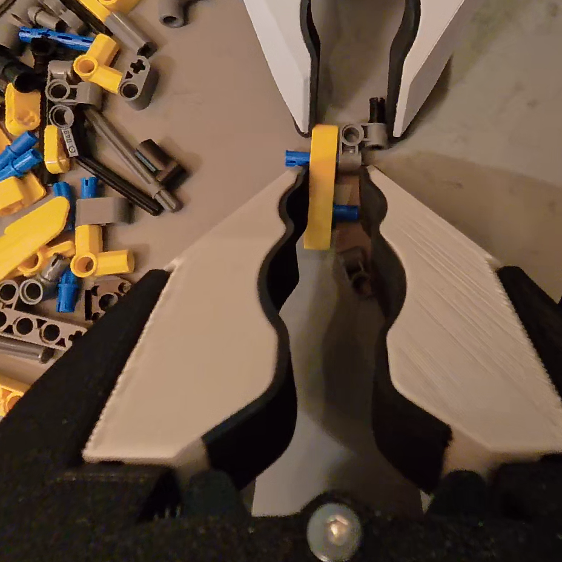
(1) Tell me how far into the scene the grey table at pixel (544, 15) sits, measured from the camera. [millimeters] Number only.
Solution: 146
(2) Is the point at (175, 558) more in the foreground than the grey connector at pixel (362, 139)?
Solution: yes
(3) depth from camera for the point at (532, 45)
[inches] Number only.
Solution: 5.8
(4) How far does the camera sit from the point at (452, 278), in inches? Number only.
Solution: 3.5
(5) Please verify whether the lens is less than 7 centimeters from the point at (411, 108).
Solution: no
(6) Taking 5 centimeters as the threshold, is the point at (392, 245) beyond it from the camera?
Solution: yes
